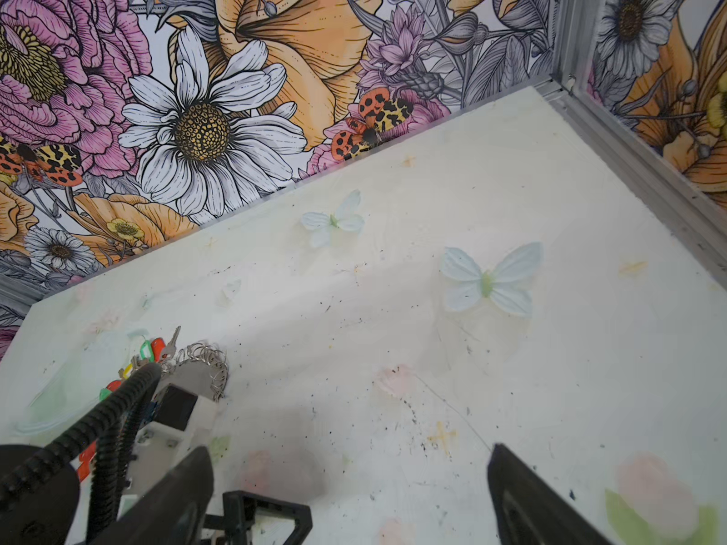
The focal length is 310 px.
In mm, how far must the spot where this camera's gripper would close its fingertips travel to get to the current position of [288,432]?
261

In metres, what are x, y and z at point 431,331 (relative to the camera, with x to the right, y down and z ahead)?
(0.071, 0.060, 0.327)

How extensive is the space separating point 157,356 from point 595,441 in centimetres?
53.7

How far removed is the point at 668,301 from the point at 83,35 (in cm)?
70.7

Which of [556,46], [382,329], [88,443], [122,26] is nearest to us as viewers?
[88,443]

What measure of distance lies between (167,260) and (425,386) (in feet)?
1.771

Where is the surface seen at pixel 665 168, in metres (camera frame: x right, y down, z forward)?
(0.356, -0.114, 0.387)

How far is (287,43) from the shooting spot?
436 millimetres

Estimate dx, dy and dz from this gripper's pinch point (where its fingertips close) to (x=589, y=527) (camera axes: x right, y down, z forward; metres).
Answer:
(0.052, -0.006, -0.029)

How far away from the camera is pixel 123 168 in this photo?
0.526m

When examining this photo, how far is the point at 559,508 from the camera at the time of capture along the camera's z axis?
66 mm

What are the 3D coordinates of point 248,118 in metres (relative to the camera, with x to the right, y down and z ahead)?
(-0.188, -0.232, 0.499)

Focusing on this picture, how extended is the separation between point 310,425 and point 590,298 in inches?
11.73

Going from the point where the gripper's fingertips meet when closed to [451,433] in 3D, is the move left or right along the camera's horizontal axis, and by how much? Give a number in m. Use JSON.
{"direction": "right", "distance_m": 0.084}

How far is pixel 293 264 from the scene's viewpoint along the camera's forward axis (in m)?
0.454

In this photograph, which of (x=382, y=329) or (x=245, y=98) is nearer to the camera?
(x=382, y=329)

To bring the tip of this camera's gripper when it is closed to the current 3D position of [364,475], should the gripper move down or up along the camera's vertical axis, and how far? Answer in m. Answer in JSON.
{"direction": "down", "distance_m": 0.120}

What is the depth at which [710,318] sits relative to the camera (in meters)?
0.258

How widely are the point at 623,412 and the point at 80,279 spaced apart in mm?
1005

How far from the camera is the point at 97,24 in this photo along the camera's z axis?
39.1 cm

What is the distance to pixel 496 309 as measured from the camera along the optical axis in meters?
0.318

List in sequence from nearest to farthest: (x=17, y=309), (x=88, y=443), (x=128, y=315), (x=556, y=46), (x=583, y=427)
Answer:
(x=88, y=443) < (x=583, y=427) < (x=556, y=46) < (x=128, y=315) < (x=17, y=309)

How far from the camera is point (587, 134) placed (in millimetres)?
409

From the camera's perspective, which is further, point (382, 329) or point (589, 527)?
point (382, 329)

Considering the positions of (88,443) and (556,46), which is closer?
(88,443)

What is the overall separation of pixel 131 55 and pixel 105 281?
0.427 metres

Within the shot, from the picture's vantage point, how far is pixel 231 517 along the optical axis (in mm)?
179
